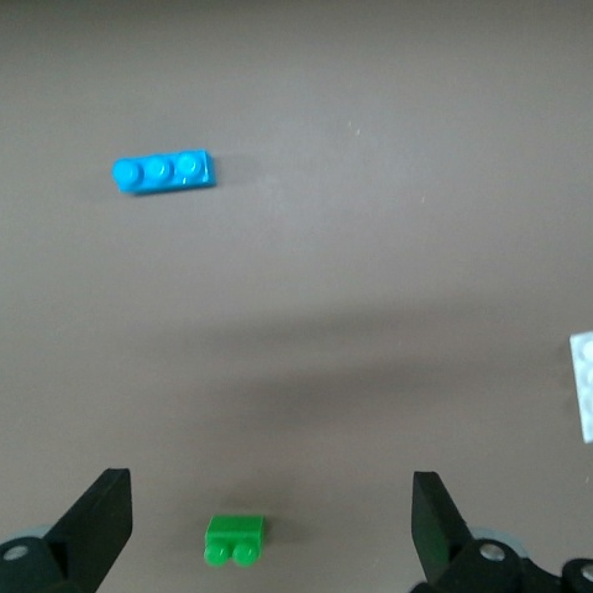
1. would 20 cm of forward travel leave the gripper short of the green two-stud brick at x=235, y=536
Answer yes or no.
Yes
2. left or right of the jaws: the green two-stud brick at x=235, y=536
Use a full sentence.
The green two-stud brick at x=235, y=536 lies to the gripper's left.
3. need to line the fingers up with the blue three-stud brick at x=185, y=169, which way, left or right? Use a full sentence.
With respect to the fingers, the blue three-stud brick at x=185, y=169 is located on the left.
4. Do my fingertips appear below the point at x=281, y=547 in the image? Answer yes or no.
No.
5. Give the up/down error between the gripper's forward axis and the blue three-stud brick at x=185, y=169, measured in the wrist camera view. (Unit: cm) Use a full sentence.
In the wrist view, the vertical jog that puts the tool tip in line with the blue three-stud brick at x=185, y=169 is 16.5 cm up.
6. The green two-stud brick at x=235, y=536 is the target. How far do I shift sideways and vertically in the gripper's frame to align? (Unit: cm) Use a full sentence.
To line the gripper up with the green two-stud brick at x=235, y=536 in its own frame, it should move 6.8 cm left and 23.4 cm down.
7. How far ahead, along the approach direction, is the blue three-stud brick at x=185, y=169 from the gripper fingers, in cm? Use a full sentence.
The remaining forward travel before the fingers are even with the blue three-stud brick at x=185, y=169 is 32.3 cm.
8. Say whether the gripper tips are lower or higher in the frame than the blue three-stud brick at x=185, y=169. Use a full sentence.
In the frame, the gripper tips appear lower than the blue three-stud brick at x=185, y=169.
